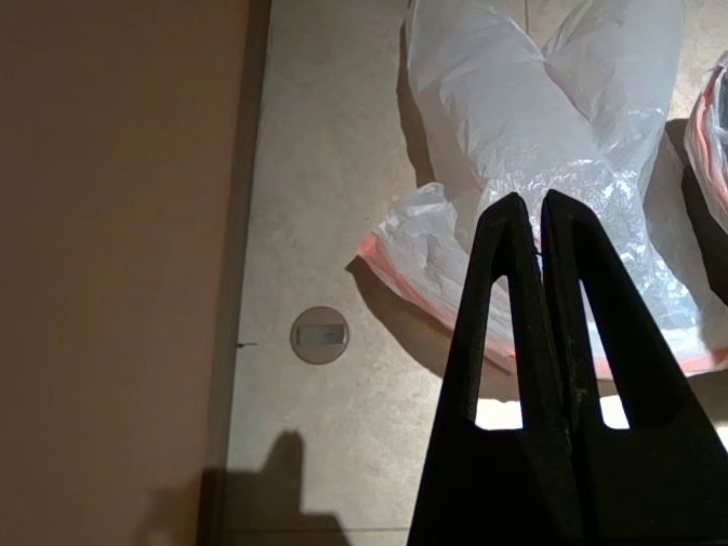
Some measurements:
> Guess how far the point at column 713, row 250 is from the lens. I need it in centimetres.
59.4 centimetres
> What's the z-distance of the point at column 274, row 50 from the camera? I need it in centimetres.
90.5 centimetres
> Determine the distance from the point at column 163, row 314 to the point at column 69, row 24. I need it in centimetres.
23.1 centimetres
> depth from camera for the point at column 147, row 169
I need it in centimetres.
54.9 centimetres
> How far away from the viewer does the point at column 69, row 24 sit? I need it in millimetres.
431 millimetres
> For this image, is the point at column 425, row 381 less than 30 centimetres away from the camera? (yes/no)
No
